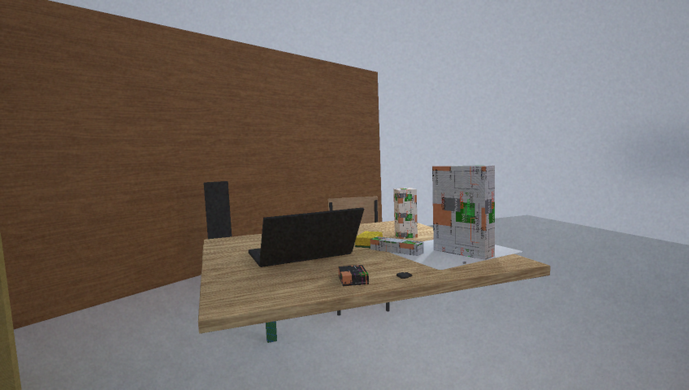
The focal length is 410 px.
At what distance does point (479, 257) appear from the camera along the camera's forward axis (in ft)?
4.023

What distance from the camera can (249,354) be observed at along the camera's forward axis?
2556 mm

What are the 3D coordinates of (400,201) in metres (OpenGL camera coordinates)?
(0.211, -0.026, -1.525)

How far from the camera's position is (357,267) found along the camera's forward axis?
1090 millimetres

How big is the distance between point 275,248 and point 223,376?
1493 mm

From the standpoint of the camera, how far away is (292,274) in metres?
1.148

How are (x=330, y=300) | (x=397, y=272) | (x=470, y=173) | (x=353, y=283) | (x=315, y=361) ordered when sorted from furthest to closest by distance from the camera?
(x=315, y=361) > (x=470, y=173) > (x=397, y=272) > (x=353, y=283) > (x=330, y=300)

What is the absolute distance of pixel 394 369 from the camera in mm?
2320

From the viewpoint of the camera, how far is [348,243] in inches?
51.52

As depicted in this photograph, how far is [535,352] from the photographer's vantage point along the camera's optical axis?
244.6 centimetres

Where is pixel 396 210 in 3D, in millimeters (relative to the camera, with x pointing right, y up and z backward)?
(198, -61, -1569)

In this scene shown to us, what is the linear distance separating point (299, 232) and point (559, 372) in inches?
73.38

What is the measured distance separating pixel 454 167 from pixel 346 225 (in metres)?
0.378

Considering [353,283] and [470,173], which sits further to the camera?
[470,173]

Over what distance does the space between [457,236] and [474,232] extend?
66 mm

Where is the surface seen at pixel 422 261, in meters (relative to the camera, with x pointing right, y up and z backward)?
(0.233, -0.199, -1.226)

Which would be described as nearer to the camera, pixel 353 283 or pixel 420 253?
pixel 353 283

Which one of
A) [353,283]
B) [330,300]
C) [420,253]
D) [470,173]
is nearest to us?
[330,300]

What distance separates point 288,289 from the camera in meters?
1.021

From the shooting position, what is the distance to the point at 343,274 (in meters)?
1.038

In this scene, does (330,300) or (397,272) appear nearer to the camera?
(330,300)

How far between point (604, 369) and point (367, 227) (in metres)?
1.613

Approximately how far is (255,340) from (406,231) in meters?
1.694
